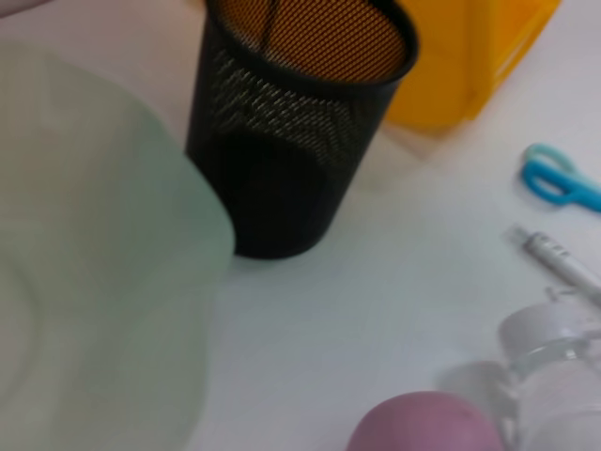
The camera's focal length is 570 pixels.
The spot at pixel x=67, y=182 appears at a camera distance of 242 mm.
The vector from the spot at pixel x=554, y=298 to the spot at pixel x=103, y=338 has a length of 224 mm.
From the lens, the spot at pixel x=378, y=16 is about 241 mm away.
